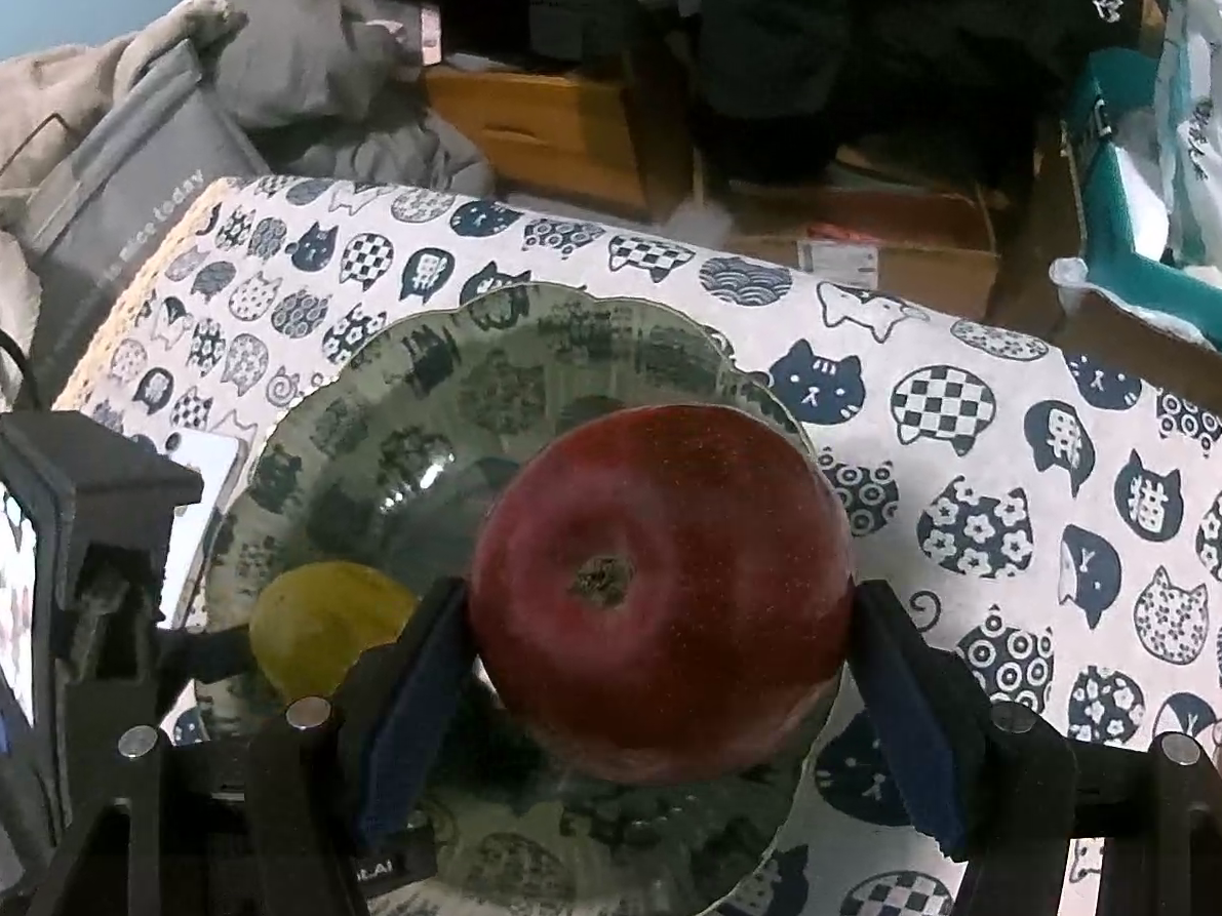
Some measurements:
Looking at the red apple and the yellow pear near 319,613, what sits nearer the lens is the red apple.
The red apple measures 0.063 m across.
